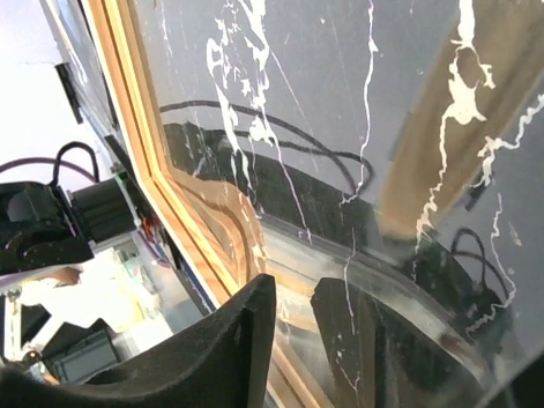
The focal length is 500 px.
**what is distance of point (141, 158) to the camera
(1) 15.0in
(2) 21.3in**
(1) 15.0in

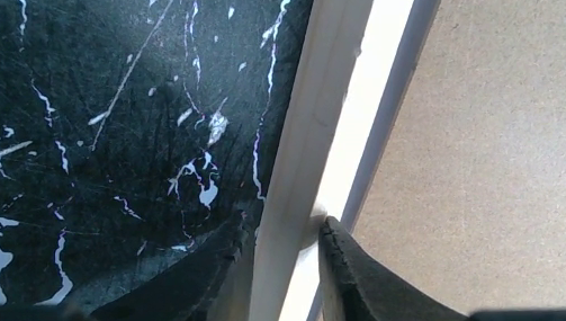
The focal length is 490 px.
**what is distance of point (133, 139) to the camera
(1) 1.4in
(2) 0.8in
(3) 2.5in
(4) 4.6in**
(4) 4.6in

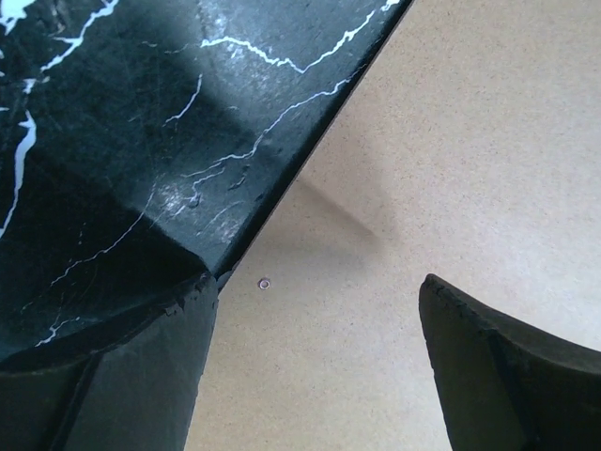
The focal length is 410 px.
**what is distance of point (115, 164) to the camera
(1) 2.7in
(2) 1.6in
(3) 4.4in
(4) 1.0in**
(3) 4.4in

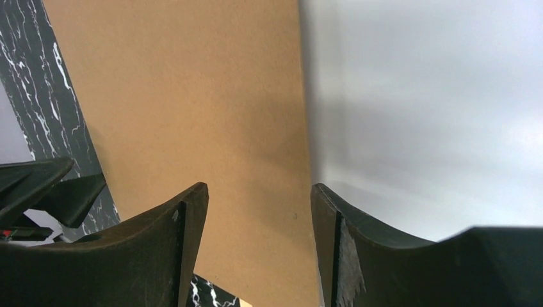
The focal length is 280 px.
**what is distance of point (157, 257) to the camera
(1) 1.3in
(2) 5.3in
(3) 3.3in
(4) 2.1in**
(3) 3.3in

